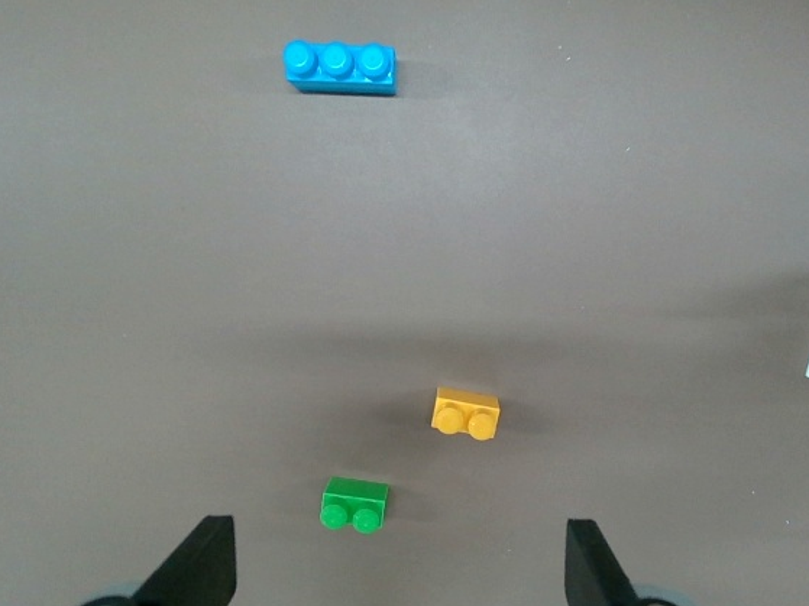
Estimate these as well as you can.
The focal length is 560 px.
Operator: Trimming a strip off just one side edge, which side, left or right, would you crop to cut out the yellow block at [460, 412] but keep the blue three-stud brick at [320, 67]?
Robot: Right.
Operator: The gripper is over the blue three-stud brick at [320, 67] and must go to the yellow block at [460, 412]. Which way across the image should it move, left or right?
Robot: Right.
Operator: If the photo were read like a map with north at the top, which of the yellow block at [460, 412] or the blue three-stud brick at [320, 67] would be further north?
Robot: The blue three-stud brick.
